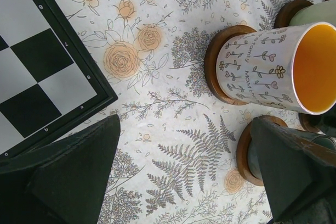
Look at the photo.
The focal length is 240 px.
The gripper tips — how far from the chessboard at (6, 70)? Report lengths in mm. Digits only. 161
